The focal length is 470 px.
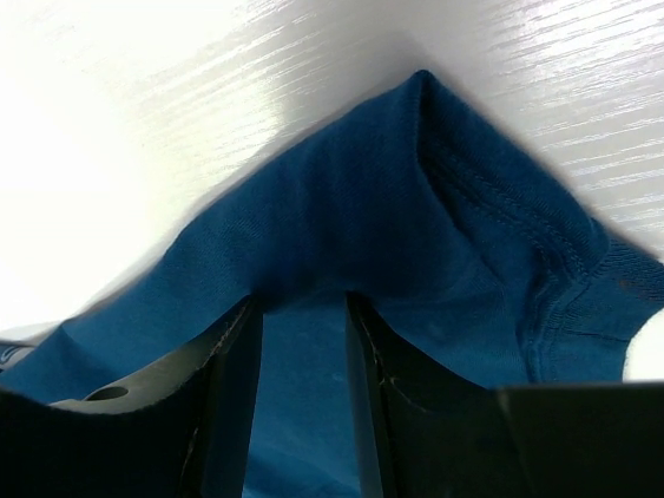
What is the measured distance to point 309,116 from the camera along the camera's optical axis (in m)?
0.111

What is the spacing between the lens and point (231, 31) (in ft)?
0.325

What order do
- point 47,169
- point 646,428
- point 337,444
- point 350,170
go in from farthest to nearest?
point 337,444 > point 47,169 > point 350,170 > point 646,428

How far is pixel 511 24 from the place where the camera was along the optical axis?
0.293 ft

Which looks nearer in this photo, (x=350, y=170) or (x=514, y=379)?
(x=350, y=170)

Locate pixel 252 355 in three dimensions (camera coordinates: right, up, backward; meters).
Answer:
(-0.021, -0.028, -0.124)

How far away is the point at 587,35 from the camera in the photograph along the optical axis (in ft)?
0.291

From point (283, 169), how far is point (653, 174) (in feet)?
0.284

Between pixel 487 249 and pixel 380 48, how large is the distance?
0.187 ft

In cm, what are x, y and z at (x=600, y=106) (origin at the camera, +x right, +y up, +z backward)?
(5.6, 3.0, -9.8)

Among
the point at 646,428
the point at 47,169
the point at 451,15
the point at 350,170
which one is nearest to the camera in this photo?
the point at 646,428

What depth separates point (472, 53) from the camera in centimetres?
9.4

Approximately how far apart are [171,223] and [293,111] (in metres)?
0.060

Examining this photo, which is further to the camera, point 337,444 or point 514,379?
point 337,444

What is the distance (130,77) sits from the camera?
11.1cm

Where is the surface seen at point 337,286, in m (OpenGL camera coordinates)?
(0.002, -0.011, -0.139)

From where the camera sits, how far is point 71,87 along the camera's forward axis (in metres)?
0.116

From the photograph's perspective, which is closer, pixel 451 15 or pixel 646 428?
pixel 646 428

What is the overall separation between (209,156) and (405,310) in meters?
0.072

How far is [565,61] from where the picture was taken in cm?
9.3

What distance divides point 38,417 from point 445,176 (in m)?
0.093

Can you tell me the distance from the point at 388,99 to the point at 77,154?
0.092 m

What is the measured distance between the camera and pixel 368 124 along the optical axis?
10.4 centimetres
